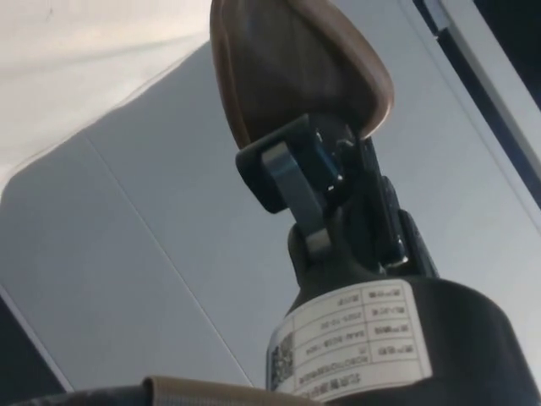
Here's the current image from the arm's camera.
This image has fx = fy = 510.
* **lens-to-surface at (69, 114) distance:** 55.5 centimetres
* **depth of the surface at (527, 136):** 152.8 centimetres
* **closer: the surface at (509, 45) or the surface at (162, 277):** The surface at (162, 277)
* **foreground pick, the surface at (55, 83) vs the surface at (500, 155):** The surface at (55, 83)
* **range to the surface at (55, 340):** 118.0 centimetres
